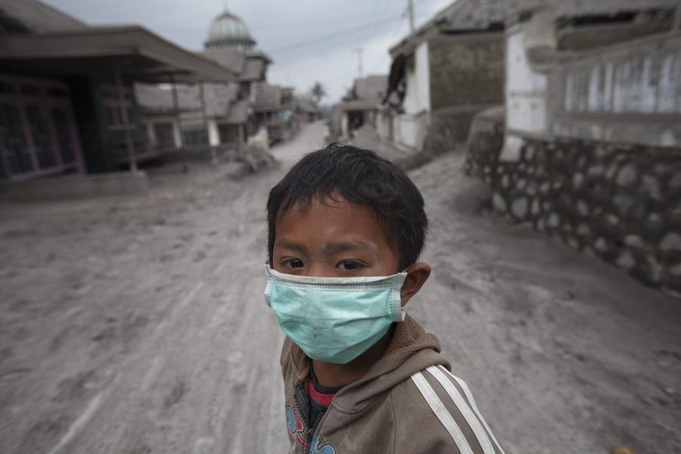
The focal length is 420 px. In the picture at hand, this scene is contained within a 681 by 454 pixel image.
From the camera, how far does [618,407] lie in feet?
8.69

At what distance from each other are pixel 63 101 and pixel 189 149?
6.07 m

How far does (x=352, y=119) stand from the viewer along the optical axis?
121ft

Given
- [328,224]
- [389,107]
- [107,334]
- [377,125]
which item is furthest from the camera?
[377,125]

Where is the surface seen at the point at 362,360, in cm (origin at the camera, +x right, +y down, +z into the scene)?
(7, 39, 123)

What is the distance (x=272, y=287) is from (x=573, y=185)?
4704 mm

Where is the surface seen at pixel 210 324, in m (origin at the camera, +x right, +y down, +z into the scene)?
(-1.22, 0.92, 3.95)

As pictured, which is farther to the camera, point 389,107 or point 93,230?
point 389,107

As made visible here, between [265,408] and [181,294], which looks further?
[181,294]

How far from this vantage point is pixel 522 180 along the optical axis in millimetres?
5973

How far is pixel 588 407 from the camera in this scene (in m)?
2.67

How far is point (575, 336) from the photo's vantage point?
345cm

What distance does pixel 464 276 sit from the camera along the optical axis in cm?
474

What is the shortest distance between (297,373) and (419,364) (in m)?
0.43

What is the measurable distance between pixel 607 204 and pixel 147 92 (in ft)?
71.6

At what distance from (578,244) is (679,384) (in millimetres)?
2183

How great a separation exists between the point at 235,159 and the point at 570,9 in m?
13.8

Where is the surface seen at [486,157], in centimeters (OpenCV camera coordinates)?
(258, -123, 740)

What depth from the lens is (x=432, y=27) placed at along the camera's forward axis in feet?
36.9

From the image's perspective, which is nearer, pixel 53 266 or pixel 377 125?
pixel 53 266

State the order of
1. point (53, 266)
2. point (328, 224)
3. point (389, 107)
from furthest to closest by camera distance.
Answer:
point (389, 107)
point (53, 266)
point (328, 224)

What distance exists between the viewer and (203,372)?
3.21 meters

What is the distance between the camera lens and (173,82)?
14688 mm
